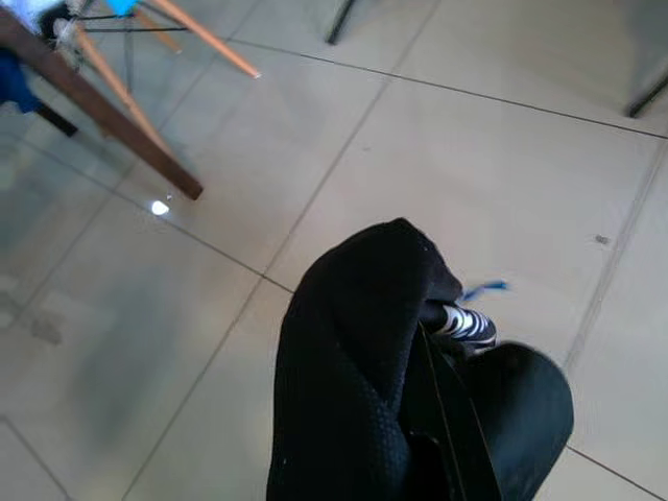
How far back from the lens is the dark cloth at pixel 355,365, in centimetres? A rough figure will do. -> The camera is 8 cm from the dark cloth at pixel 355,365.
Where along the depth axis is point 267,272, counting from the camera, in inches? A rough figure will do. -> Close to 36 in.
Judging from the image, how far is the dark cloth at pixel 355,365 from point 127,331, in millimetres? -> I get 1035 mm.
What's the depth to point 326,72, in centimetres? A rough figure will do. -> It's 113 cm away.
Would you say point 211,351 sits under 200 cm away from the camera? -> Yes
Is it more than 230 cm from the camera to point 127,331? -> No
